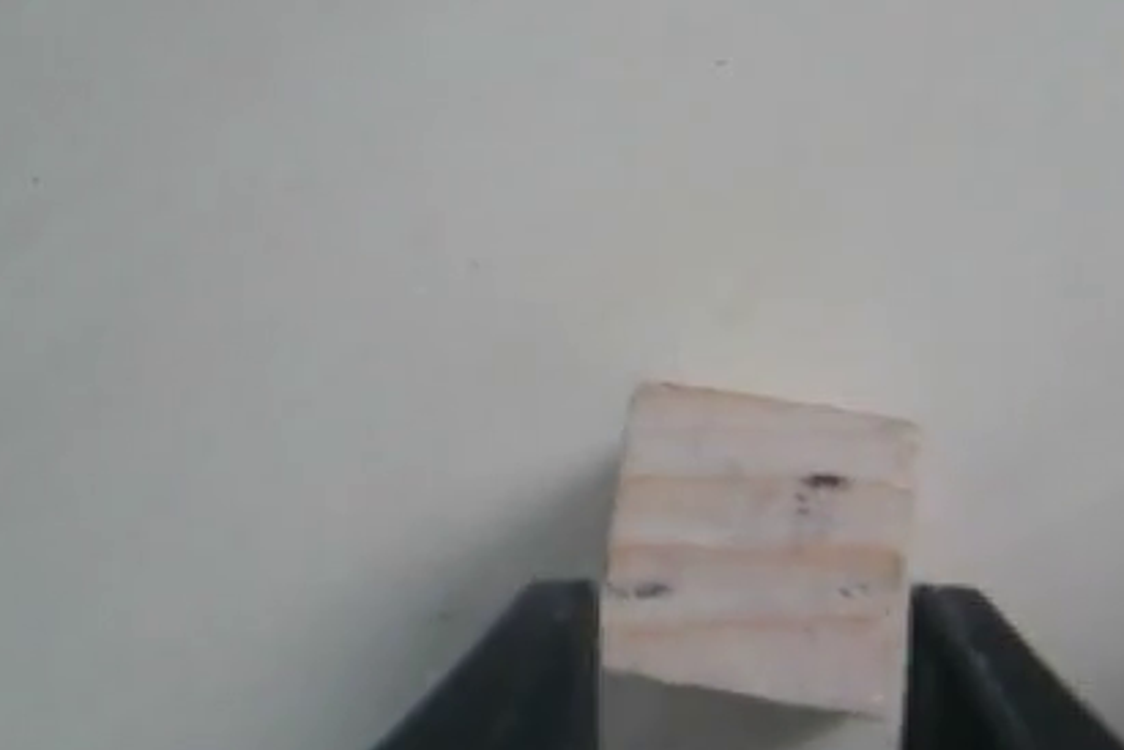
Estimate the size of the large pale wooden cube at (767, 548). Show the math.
Actual size ≈ 4.9 cm
Edges: (615, 527), (907, 569)
Apparent size = √((907 - 615)² + (569 - 527)²) = 295 px
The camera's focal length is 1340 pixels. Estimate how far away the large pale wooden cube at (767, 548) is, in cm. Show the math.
Depth = focal length · actual size / apparent size = 1340 · 4.9 / 295 = 22.3 cm
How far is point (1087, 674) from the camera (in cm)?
26.1
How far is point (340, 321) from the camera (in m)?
0.295
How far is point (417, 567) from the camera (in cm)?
28.2
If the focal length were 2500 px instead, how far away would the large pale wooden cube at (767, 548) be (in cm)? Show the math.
Depth = focal length · actual size / apparent size = 2500 · 4.9 / 295 = 41.5 cm
